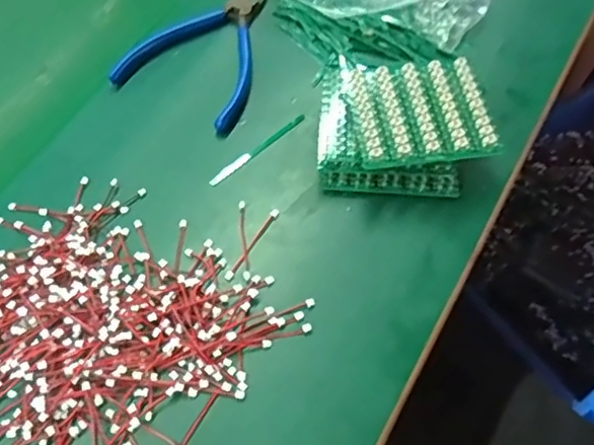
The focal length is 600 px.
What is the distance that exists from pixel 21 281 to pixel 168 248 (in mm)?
91

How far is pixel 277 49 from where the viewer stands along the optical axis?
0.473m

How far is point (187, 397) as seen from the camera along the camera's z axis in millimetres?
325

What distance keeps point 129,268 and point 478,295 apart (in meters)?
0.538

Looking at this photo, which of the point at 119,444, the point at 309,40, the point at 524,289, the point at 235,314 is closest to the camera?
the point at 119,444

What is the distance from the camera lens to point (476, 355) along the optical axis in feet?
2.256

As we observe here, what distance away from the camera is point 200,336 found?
1.106 ft

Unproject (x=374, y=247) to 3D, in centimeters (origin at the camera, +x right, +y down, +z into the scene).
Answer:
(4.9, 1.6, 38.0)

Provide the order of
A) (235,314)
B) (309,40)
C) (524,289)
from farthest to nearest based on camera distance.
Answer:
(524,289) > (309,40) > (235,314)

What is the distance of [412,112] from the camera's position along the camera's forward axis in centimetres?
39.4

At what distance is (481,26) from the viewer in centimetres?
48.2

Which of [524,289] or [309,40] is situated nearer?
[309,40]

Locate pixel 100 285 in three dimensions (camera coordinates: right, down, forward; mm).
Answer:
(-120, 38, 357)

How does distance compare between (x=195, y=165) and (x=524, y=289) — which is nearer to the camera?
(x=195, y=165)

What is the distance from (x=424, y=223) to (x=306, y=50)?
17.4cm

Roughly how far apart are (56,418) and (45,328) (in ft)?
0.170

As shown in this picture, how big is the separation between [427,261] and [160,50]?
26.4cm

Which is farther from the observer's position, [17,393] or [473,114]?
[473,114]

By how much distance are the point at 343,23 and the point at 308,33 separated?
2.8 cm

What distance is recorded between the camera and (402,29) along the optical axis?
474 millimetres

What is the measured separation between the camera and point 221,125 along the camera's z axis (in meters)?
0.428

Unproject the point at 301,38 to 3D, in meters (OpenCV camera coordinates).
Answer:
(0.003, -0.144, 0.478)

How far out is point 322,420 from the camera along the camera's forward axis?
0.322 meters
